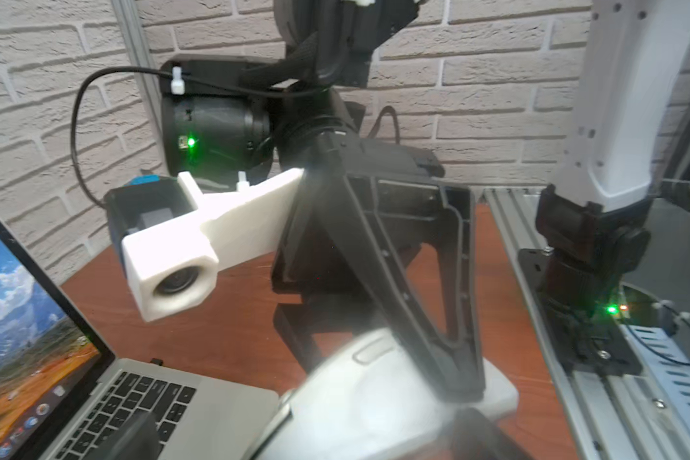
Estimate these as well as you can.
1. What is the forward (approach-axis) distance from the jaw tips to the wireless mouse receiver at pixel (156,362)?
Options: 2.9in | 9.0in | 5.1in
9.0in
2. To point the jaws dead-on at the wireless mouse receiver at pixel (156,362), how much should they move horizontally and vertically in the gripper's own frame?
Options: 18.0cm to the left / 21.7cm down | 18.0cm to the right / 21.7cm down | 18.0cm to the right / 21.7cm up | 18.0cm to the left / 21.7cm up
18.0cm to the left / 21.7cm down
